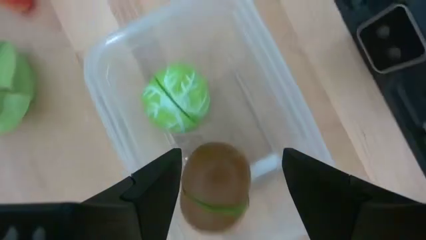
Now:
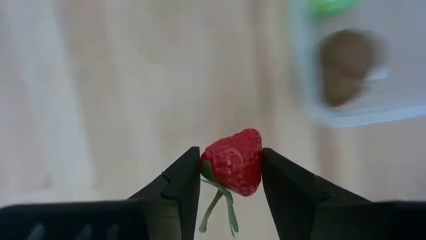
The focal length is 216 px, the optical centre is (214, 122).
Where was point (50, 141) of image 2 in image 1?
out of view
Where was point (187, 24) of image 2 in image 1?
[59, 170]
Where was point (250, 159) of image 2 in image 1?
moved
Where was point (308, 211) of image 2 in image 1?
on the gripper
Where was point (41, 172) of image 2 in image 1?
out of view
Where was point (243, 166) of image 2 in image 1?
moved
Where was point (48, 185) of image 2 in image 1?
out of view
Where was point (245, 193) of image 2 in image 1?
moved
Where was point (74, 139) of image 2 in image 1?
out of view
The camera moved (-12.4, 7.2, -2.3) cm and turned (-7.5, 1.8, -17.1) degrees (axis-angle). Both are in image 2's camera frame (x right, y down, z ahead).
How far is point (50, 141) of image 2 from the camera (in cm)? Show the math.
Match in image 1: out of view, so can't triangulate
Depth: about 22.4 cm
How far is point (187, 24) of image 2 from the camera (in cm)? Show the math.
Match in image 1: (59, 170)
Lens distortion: small
With the camera's turn undone = (59, 170) rotated by (7.5, -1.8, 17.1) degrees = (46, 93)
Disparity in x = 46 - 187 = -141 px
Pixels from centre = 46 - 214 = -168 px
Depth = (focal length * move right - pixels from centre * move ahead) / disparity = (216 * (-12.4) - (-168) * (-2.3)) / (-141) = (-2678.4 - 386.4) / (-141) = -3064.8 / (-141) = 21.7 cm
